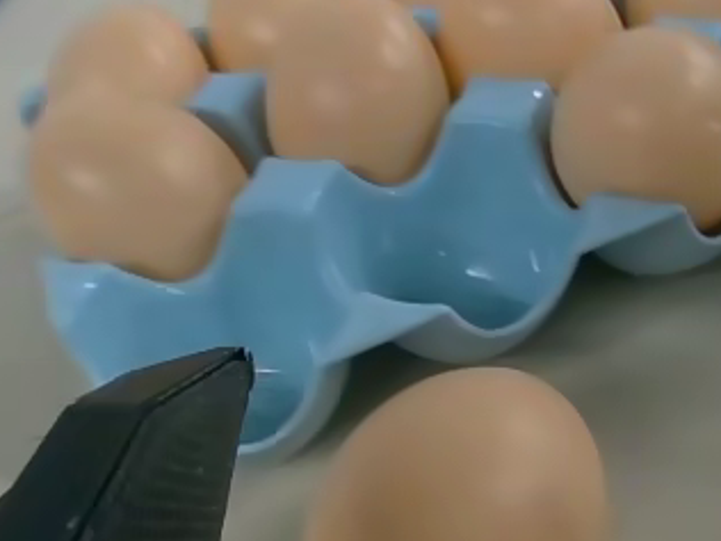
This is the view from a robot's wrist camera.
measured depth of the spot at pixel (407, 297) (cm): 17.2
the spot at pixel (566, 364) compared to the spot at pixel (523, 400), nearer: spot at pixel (523, 400)
estimated 3D distance, the spot at pixel (468, 1) to the spot at pixel (566, 364) (cm): 8.4
camera range to the spot at pixel (468, 1) (cm): 19.9
depth reading for the spot at pixel (475, 400) (cm): 12.0
